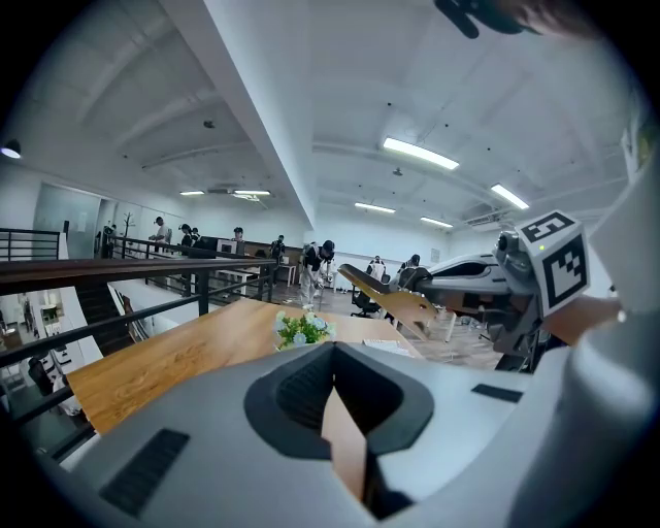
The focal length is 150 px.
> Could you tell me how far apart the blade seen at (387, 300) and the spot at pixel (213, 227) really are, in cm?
594.2 cm
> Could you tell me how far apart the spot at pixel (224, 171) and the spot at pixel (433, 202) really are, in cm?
585.3 cm
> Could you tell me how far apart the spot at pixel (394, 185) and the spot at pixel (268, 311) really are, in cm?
391.3 cm
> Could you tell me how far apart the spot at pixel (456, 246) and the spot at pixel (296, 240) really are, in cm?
539.4 cm
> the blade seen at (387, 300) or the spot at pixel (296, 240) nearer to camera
The blade seen at (387, 300)
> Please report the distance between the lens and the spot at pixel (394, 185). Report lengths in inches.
134.0 in
